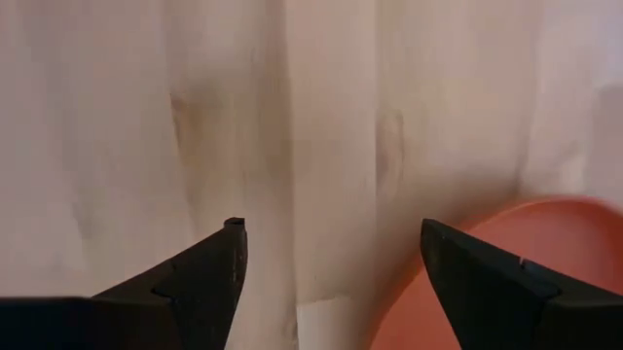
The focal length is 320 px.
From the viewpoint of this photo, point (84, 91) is 0.121 meters away.
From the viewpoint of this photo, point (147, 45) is 0.122 meters away.
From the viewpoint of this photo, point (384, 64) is 0.145 meters away.
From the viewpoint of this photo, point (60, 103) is 0.120 meters away.
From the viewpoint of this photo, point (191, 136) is 0.134 meters away.
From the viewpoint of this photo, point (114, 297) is 0.056 meters away.
